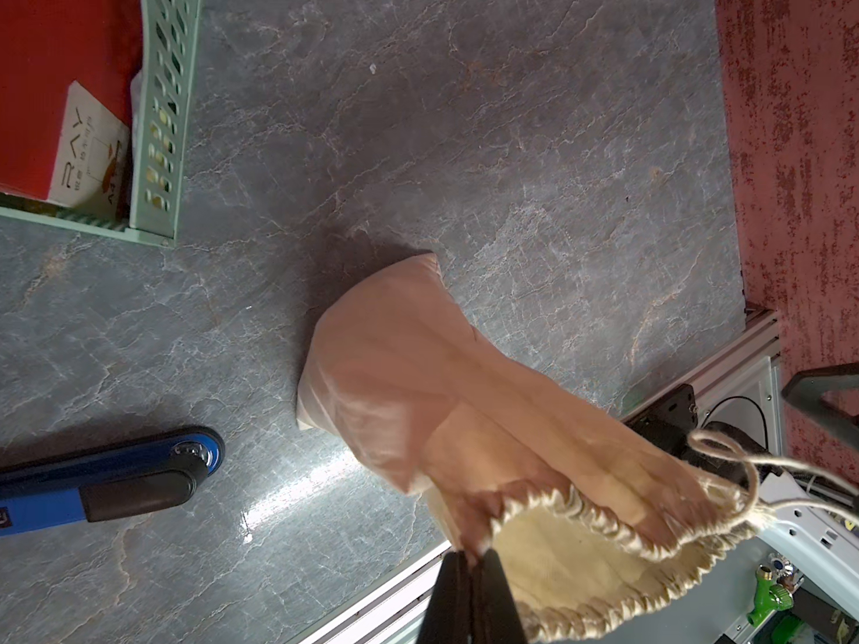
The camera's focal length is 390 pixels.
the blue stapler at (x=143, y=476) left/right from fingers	left 22.0cm
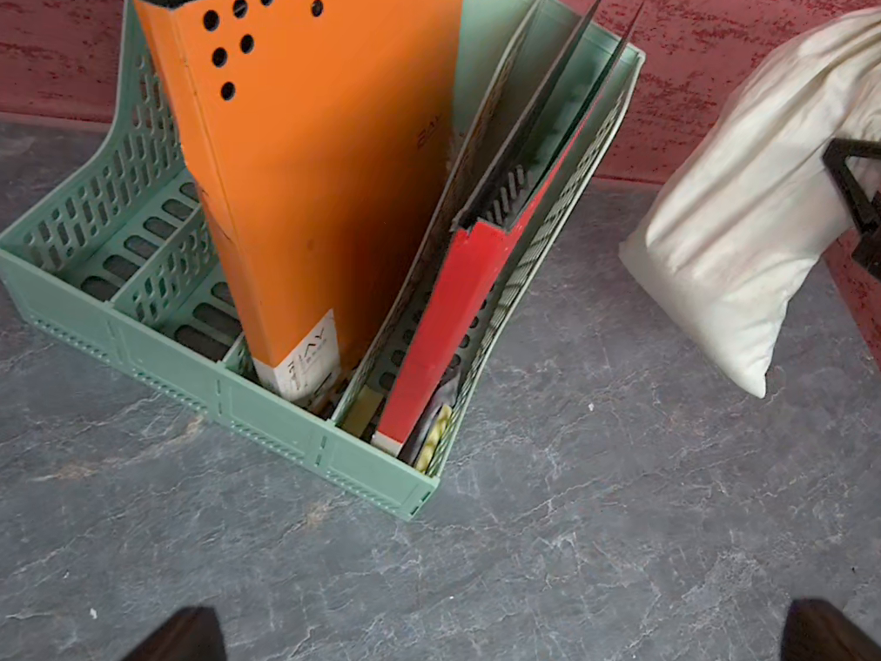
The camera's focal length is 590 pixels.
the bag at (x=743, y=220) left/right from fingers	right 17.7cm
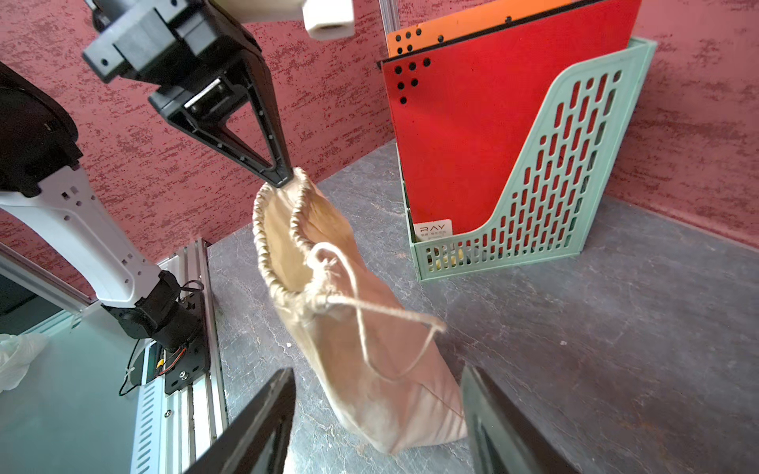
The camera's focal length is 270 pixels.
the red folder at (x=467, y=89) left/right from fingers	right 9.7cm
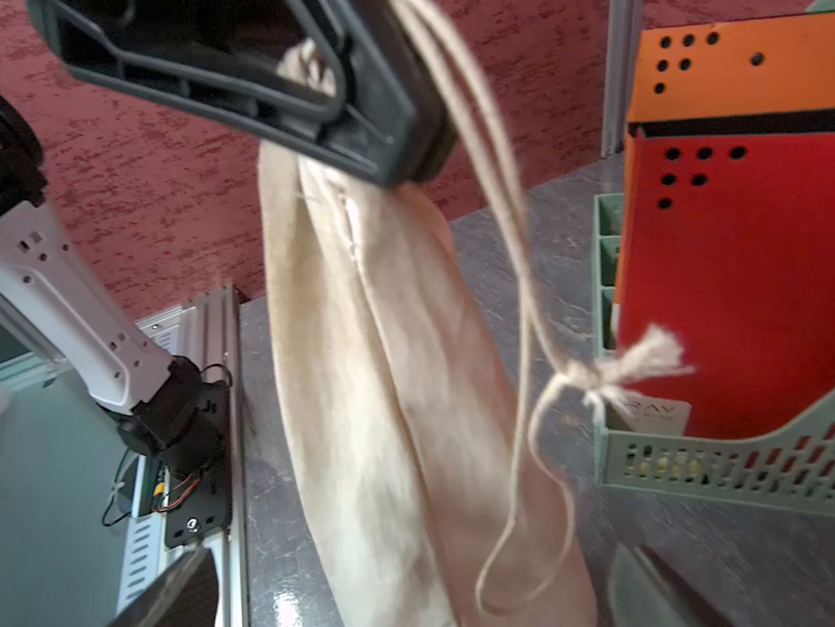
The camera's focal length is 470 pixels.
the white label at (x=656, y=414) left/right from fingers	right 20.9cm
